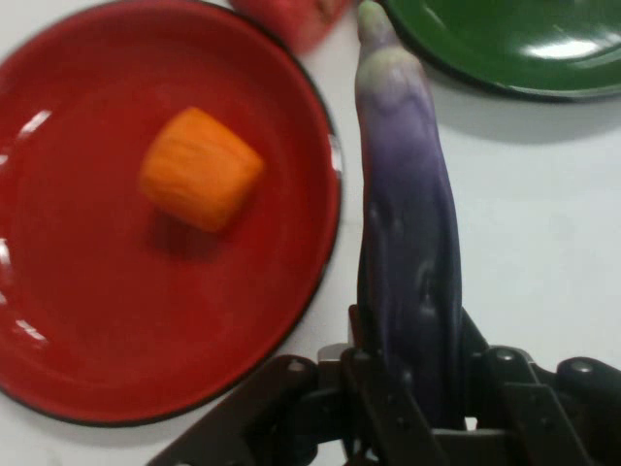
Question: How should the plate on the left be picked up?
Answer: by its rim, keeping it level

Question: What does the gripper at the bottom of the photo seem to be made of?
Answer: It seems to be made of black plastic or metal parts held together with screws.

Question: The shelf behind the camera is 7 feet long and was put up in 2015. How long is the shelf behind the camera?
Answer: The shelf is 7 feet long.

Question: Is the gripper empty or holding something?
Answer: holding something

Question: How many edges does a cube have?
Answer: A cube has 12 edges.

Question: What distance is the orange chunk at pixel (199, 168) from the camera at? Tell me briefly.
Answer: Roughly 288mm from the viewpoint.

